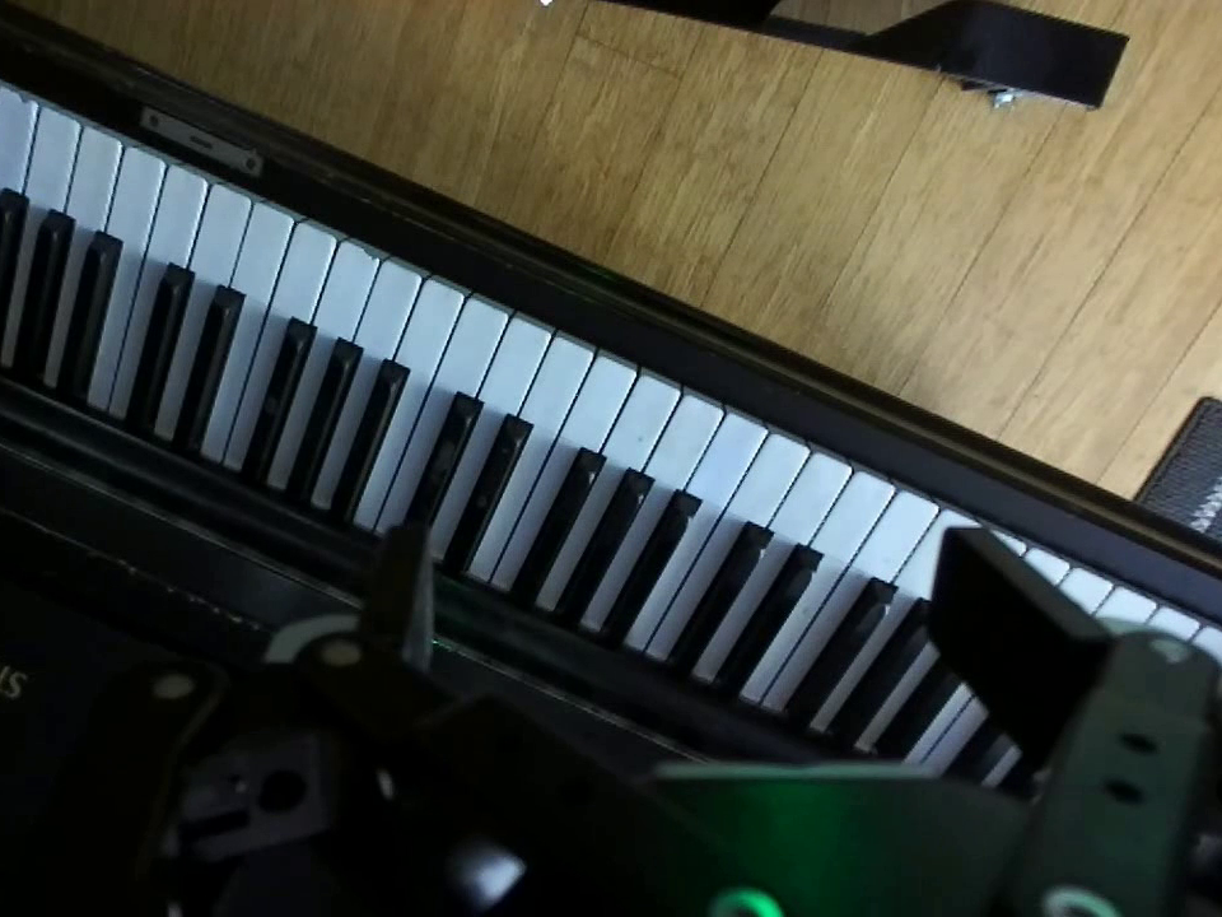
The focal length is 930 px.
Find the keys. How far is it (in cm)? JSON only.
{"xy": [469, 344], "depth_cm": 47.9}
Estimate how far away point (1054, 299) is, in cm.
118.2
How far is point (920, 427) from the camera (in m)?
0.478
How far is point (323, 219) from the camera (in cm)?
47.5
